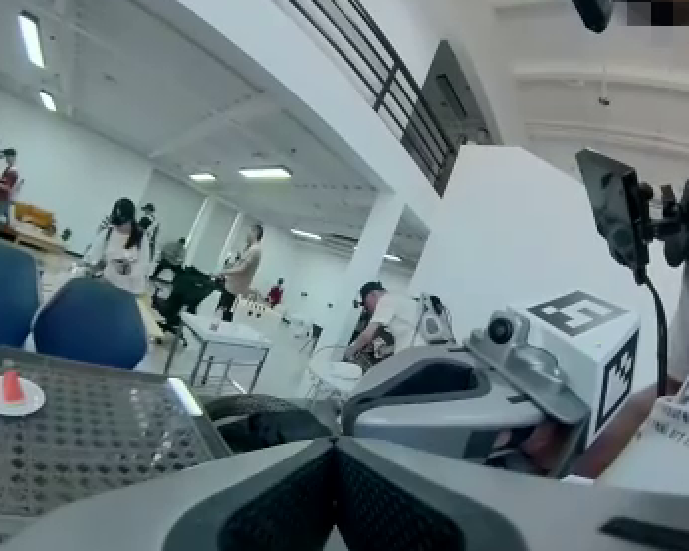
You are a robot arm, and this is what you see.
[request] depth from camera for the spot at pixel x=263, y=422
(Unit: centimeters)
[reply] Roughly 100.6 cm.
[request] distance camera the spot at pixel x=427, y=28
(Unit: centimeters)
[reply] Roughly 324.6 cm.
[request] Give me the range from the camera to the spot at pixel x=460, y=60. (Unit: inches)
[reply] Roughly 153.0 in.
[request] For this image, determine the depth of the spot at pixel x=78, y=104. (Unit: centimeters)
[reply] Roughly 377.2 cm.
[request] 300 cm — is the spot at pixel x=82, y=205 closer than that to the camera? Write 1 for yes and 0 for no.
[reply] 0
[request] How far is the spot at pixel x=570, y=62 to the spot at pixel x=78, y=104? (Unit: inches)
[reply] Roughly 331.1 in.
